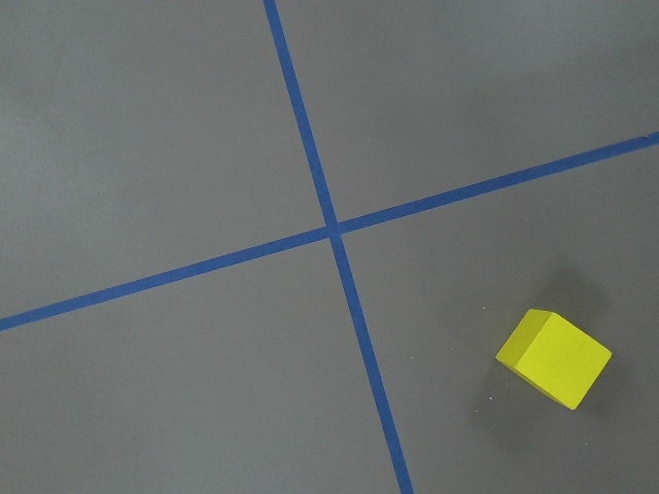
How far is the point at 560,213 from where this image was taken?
15.29 inches

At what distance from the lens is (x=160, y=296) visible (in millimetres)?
400

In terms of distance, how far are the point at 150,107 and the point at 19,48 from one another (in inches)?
5.36

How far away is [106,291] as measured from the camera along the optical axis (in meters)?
0.403

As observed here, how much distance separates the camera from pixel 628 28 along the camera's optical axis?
39.8 cm

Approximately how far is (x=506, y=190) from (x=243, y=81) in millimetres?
240

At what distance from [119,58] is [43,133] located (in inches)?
3.69

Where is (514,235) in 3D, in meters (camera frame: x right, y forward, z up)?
(0.150, 0.389, 0.011)

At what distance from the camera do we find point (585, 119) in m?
0.394

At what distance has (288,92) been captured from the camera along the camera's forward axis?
0.409 m

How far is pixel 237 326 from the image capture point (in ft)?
1.295

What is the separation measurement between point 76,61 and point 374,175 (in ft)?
0.925

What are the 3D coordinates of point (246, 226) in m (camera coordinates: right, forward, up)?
(-0.070, 0.401, 0.019)

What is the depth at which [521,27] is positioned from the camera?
40.3 cm

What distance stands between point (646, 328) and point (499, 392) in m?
0.126

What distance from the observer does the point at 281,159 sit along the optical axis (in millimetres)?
405

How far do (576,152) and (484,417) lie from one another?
0.227 meters

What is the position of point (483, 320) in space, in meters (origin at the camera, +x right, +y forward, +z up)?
(0.124, 0.385, -0.058)
